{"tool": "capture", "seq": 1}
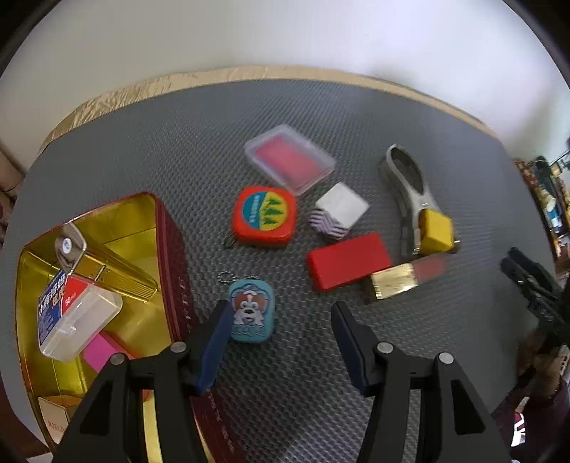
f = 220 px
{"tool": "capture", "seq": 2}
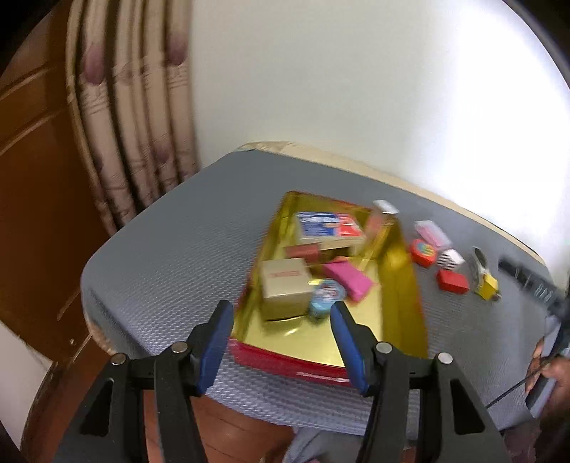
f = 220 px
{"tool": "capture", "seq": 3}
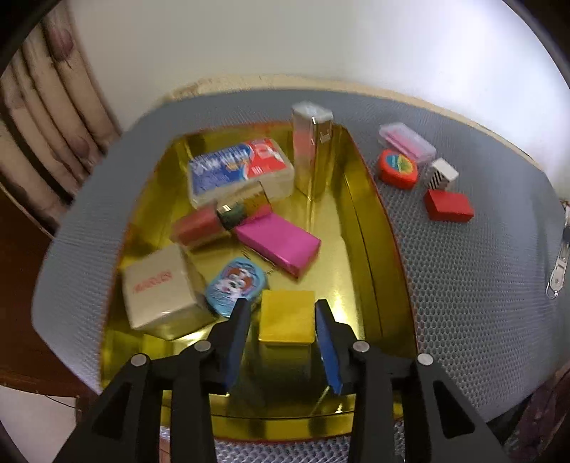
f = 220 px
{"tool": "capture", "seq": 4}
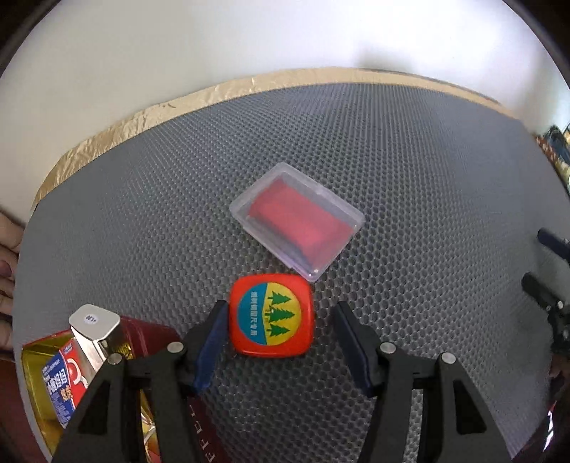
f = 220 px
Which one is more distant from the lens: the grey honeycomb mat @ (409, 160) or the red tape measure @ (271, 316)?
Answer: The grey honeycomb mat.
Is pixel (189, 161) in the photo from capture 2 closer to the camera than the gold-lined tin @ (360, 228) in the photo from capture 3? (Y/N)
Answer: N.
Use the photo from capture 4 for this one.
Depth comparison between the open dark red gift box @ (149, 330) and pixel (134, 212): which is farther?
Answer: Pixel (134, 212).
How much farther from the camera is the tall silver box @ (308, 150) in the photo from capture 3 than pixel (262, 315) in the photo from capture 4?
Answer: 52mm.
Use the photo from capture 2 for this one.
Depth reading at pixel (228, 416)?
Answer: 550mm.
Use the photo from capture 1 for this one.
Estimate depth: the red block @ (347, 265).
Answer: 151mm.
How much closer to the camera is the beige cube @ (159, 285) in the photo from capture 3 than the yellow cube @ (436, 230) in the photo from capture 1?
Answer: 41mm.
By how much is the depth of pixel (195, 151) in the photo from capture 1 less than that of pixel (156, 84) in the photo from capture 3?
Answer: 191mm.
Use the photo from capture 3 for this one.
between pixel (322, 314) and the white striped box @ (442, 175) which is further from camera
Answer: The white striped box @ (442, 175).
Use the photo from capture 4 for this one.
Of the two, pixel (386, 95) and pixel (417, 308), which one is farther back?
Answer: Pixel (386, 95).
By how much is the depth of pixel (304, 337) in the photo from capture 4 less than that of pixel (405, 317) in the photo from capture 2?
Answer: 100mm.
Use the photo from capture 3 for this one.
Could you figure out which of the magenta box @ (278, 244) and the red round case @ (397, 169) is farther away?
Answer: The red round case.
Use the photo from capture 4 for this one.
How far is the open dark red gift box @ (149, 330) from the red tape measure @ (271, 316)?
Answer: 64mm.
